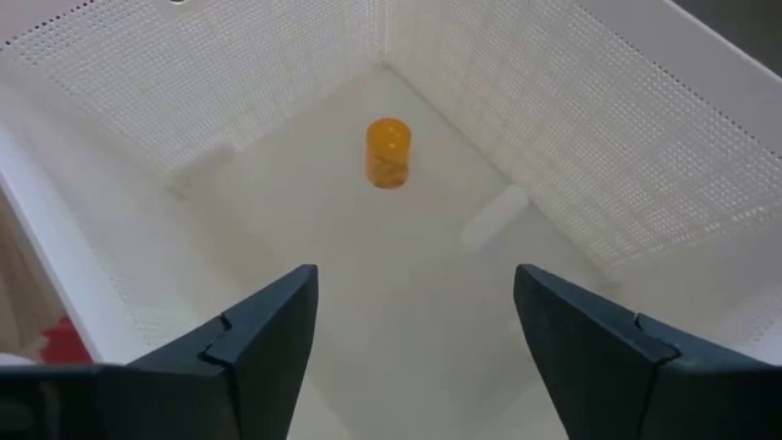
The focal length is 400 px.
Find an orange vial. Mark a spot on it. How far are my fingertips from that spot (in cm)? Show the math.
Where the fingertips would meet: pixel (427, 286), depth ≈ 10.9 cm
Orange vial: pixel (389, 135), depth ≈ 31.8 cm
Ahead = object depth - fingertip depth = 31.8 - 10.9 = 20.9 cm
Right of the fingertips ≈ -1.1 cm
Down from the fingertips ≈ -8.6 cm
Straight-line distance = sqrt(ahead^2 + right^2 + down^2) = sqrt(20.9^2 + (-1.1)^2 + (-8.6)^2) = 22.6 cm
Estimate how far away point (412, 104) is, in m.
0.396
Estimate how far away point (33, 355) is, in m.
0.322
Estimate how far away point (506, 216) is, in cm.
35.7
